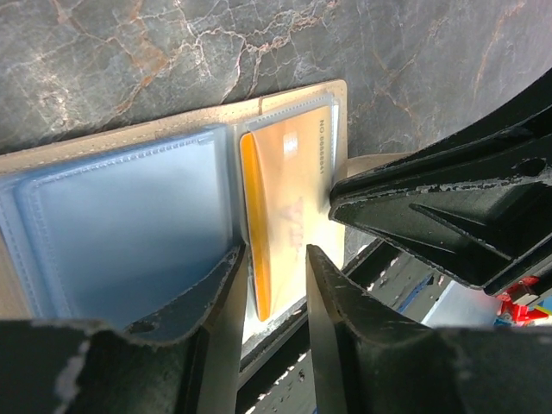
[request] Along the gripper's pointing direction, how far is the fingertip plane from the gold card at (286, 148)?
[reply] 1.3 in.
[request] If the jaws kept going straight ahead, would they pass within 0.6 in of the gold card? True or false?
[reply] False.
